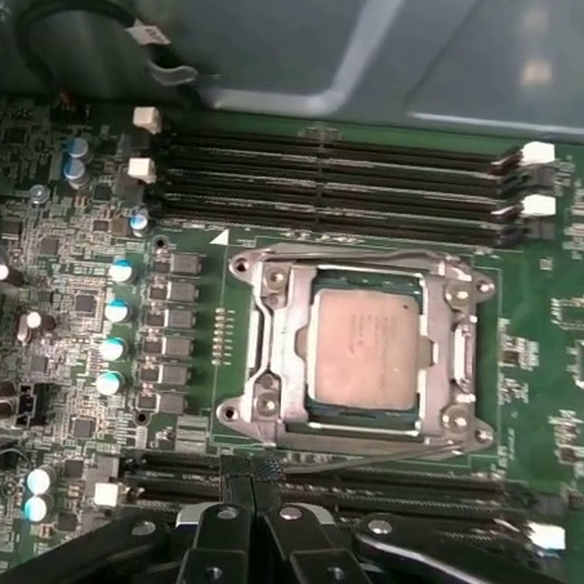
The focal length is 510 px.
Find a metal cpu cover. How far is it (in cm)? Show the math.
Position in the image: (361, 368)
Endpoints: (249, 345), (473, 356)
Size in the image = √((473 - 249)² + (356 - 345)²) = 224 px
True size ≈ 8.3 cm
Depth = focal length × true size / size in the image = 510 × 8.3 / 224 = 18.9 cm
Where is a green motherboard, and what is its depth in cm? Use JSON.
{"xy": [556, 322], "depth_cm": 19.5}
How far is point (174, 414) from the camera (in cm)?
18.9
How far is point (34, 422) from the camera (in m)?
0.180
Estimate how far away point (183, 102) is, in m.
0.204
